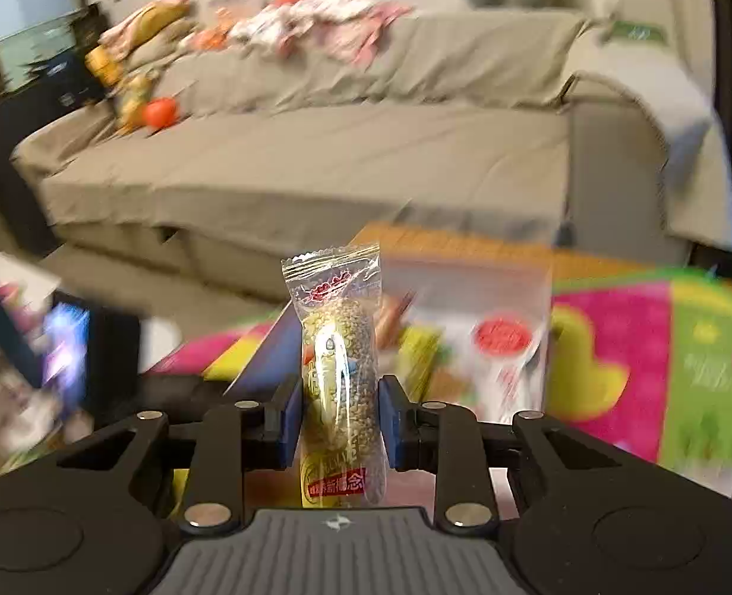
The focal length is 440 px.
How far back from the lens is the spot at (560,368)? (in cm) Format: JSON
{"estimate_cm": 33.4}
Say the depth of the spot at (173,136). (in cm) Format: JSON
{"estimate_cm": 144.7}
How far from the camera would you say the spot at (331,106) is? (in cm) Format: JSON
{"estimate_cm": 130.3}
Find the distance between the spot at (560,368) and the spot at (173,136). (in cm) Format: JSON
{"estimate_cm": 155.4}
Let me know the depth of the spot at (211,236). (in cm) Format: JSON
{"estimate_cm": 117.5}
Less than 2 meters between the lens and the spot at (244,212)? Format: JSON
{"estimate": true}
